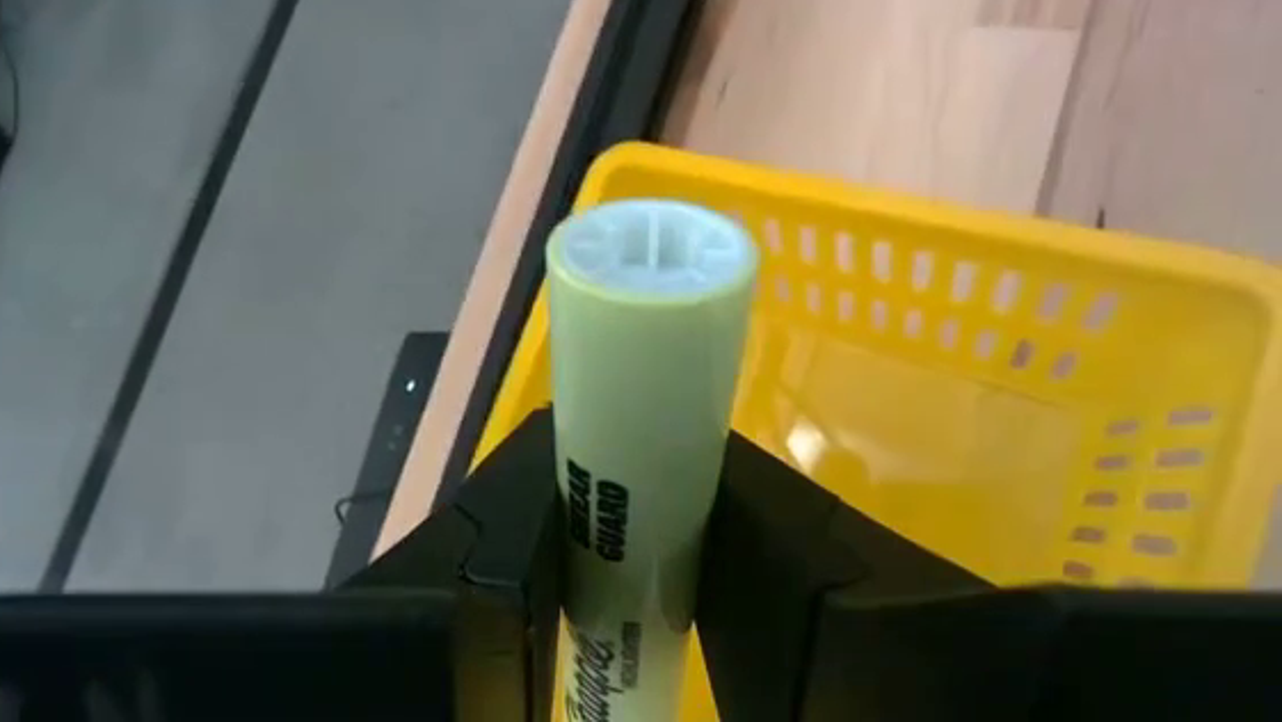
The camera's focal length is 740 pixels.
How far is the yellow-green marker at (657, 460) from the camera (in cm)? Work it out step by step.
Actual size ≈ 1.7 cm
Edge pixels: (556, 460), (723, 460)
Size in pixels = 723 − 556 = 167 px
Depth = focal length × actual size ÷ size in pixels = 740 × 1.7 ÷ 167 = 7.5 cm
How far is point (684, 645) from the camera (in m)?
0.091
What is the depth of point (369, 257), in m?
1.405
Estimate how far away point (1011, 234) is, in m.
0.115
